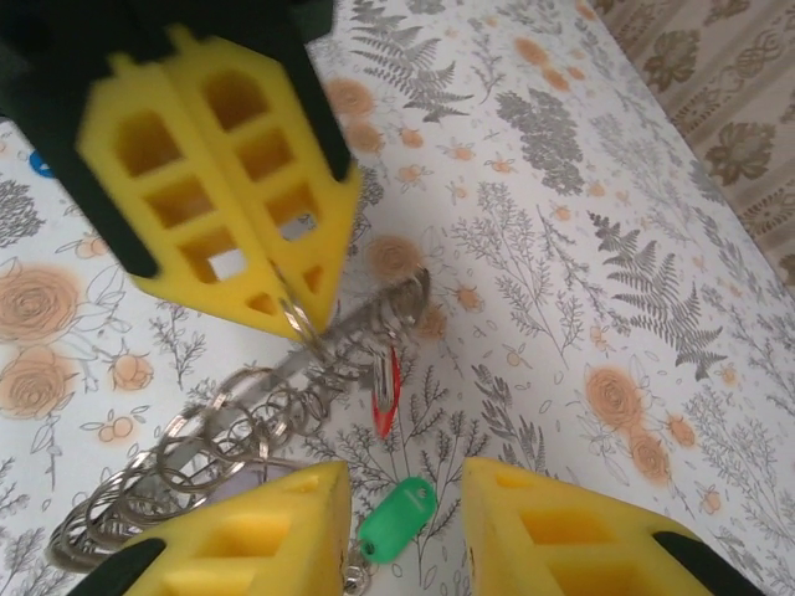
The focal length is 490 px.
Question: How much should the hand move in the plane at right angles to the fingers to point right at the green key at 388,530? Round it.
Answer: left 0.01 m; down 0.13 m

